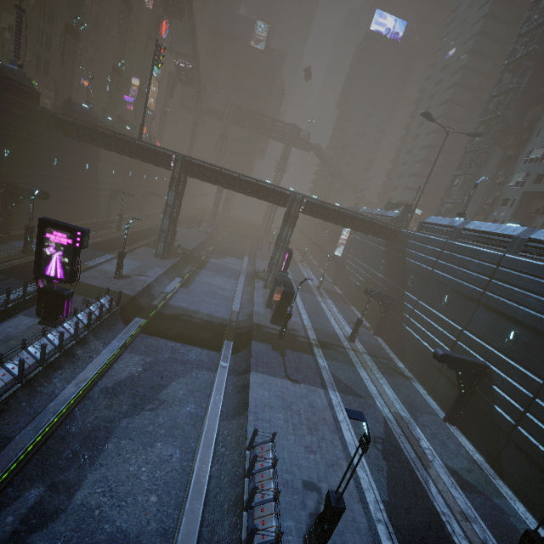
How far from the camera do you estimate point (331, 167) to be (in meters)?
75.1

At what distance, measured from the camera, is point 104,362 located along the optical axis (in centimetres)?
1479

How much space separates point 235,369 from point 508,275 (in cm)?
1924

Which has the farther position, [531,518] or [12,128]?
[12,128]

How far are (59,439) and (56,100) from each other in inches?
1611

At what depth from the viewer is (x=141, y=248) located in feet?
111

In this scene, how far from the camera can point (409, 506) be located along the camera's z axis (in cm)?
1190

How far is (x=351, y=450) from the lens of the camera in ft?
45.5

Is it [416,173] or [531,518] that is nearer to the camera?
[531,518]

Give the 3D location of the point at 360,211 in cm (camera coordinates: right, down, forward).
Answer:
(1562, -1069, 4784)

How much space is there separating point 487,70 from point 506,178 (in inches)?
1326

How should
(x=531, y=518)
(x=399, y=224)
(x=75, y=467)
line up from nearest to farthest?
(x=75, y=467)
(x=531, y=518)
(x=399, y=224)

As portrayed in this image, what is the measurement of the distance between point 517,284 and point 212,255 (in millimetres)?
38351

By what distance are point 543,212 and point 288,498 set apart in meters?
42.1

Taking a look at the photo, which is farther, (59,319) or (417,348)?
(417,348)

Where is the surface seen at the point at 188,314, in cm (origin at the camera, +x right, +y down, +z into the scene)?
(-741, 380, 2408)

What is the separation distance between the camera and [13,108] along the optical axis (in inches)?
919

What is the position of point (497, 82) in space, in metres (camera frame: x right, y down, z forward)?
(33.50, -28.20, 40.38)

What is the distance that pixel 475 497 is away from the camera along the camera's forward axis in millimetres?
13461

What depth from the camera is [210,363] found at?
18672 millimetres

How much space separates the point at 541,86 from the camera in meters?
36.1

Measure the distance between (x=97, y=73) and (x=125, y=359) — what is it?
54.4 meters

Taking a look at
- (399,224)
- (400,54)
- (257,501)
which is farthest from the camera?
(400,54)
